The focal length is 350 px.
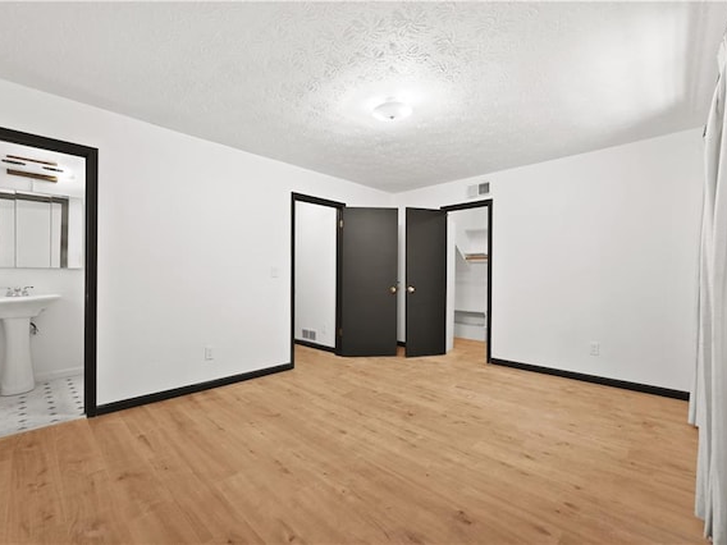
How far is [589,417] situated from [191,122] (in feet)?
13.6

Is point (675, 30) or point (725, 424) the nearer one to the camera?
point (725, 424)

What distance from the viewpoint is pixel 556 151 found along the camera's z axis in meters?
3.78

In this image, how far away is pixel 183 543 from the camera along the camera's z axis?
1442 mm

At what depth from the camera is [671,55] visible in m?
2.10

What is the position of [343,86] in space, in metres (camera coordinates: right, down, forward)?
(-0.14, -1.31, 2.43)

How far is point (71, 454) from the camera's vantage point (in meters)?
2.12

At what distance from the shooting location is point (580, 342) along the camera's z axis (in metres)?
3.86

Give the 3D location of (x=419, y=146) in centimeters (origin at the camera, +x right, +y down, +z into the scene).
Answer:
(57, -131, 362)

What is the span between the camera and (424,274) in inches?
198

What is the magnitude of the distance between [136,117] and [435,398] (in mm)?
3622

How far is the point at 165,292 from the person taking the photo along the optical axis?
3.12m

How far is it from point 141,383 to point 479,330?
17.0 ft

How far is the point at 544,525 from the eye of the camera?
1.60 m

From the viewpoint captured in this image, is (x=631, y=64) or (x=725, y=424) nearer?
(x=725, y=424)

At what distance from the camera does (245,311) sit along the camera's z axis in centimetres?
373

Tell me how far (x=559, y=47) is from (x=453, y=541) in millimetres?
2618

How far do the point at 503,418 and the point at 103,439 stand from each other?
9.64ft

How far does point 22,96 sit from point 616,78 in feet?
13.5

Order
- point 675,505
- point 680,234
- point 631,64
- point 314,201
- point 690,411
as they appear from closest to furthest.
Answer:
point 675,505 < point 631,64 < point 690,411 < point 680,234 < point 314,201

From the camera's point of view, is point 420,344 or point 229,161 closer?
point 229,161

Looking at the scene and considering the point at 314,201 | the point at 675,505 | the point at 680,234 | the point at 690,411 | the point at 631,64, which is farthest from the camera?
the point at 314,201

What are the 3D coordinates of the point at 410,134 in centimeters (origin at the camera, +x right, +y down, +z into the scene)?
(44, -131, 331)
